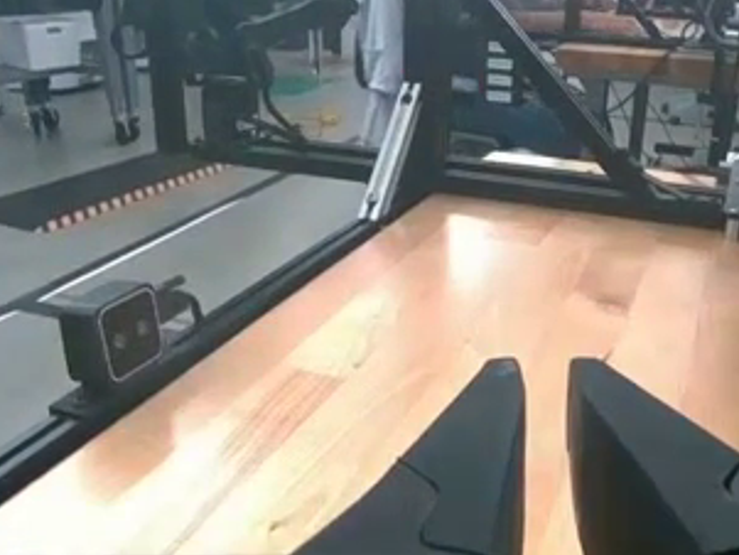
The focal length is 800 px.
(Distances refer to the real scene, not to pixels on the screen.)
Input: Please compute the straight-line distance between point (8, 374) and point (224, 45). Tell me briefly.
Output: From point (8, 374) to point (224, 45) it is 1.202 m.
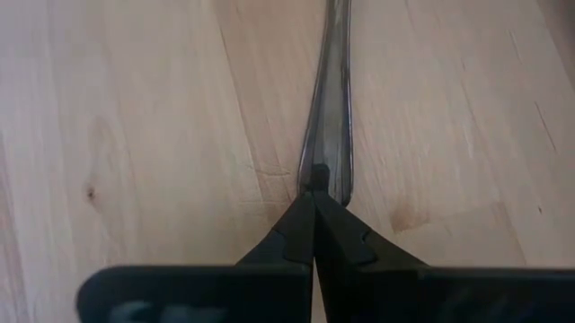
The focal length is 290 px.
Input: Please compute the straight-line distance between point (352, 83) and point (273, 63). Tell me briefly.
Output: From point (352, 83) to point (273, 63) it is 0.034 m.
